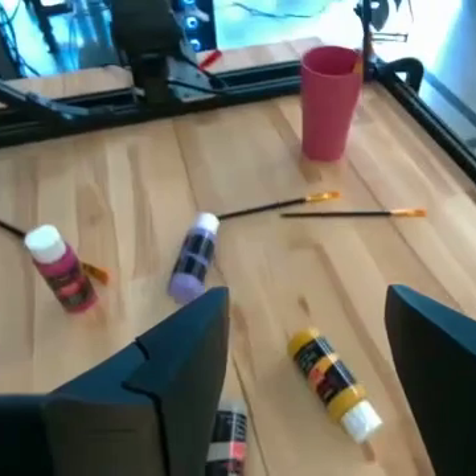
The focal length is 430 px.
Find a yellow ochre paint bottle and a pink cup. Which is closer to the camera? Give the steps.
Yellow ochre paint bottle: pixel (341, 394), depth ≈ 34.5 cm
Pink cup: pixel (329, 79), depth ≈ 48.4 cm
Comparison: 34.5 < 48.4
Closer to the camera: yellow ochre paint bottle
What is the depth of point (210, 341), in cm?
8.5
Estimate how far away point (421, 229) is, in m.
0.503
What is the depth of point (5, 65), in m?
1.488
